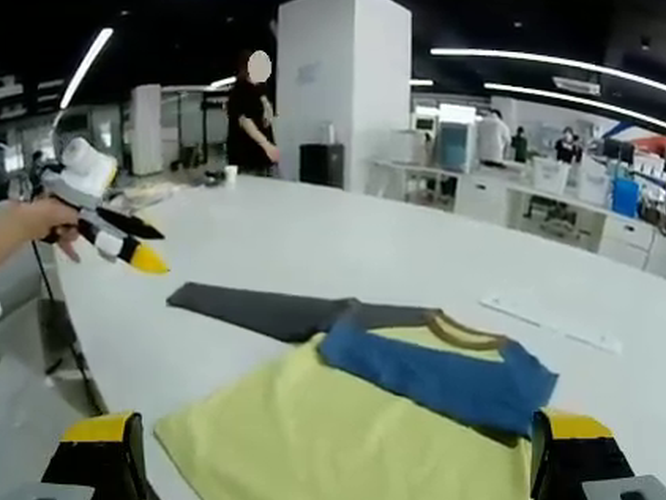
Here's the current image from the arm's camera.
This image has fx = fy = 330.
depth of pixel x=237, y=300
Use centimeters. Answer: It's 56.9 cm away.
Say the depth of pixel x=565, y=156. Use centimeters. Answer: 469.8 cm from the camera.
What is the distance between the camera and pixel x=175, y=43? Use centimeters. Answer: It's 405.9 cm away.
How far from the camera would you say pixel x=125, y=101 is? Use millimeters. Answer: I'd say 5559 mm.
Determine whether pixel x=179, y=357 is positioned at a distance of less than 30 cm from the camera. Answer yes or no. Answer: No
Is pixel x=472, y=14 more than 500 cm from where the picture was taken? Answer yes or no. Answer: No
